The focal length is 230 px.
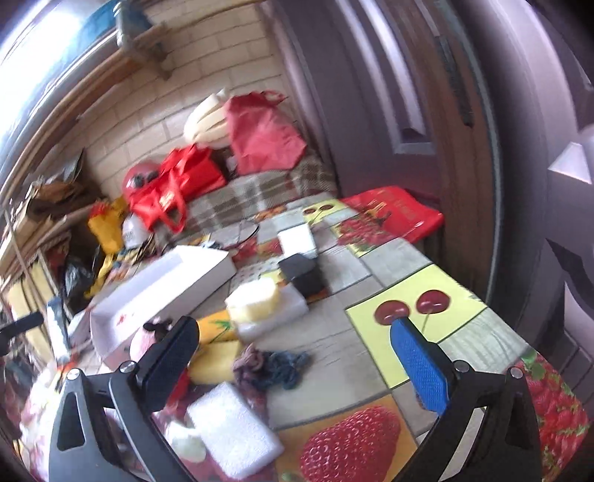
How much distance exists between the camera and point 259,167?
0.758 metres

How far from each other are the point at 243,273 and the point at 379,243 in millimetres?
248

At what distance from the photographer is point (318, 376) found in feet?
0.609

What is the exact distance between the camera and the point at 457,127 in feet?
0.768

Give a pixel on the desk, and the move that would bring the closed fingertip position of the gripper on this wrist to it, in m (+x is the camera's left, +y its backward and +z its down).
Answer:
(371, 356), offset (-0.069, -0.055, 0.059)

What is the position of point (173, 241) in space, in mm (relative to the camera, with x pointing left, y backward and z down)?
(490, -836, -40)

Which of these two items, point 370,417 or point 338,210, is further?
point 338,210

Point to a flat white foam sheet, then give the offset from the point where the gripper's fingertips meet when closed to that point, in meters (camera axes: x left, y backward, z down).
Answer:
[282, 313], offset (0.015, -0.131, 0.036)

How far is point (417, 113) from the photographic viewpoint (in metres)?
0.457

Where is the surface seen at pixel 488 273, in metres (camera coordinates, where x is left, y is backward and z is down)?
(-0.316, -0.272, 0.037)

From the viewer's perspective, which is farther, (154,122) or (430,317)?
(154,122)

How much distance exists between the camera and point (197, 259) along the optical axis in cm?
48.9

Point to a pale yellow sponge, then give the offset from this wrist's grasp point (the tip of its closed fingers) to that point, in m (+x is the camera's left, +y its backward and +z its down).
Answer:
(254, 299), offset (0.046, -0.119, 0.016)

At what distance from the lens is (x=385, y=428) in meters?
0.120

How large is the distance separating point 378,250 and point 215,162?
30.72 inches

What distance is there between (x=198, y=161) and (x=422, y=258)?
0.805m

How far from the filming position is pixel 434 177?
1.663 feet

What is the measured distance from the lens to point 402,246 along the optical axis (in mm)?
304

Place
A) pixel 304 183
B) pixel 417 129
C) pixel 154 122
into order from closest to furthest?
pixel 417 129
pixel 304 183
pixel 154 122

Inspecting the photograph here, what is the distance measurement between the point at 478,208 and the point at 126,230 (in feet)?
4.074
